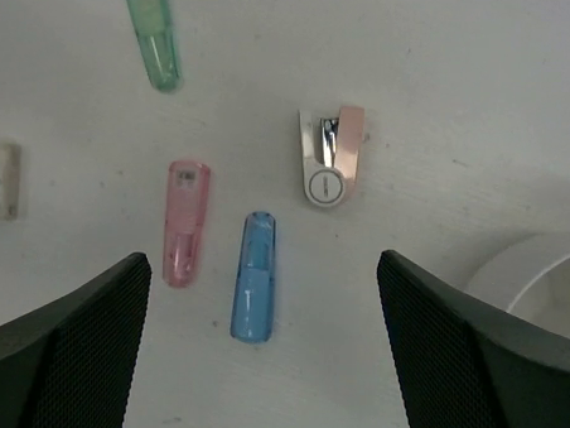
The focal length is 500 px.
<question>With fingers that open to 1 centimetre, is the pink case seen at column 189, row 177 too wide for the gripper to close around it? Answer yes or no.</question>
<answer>yes</answer>
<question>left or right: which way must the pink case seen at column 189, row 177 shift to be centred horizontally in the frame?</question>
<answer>right</answer>
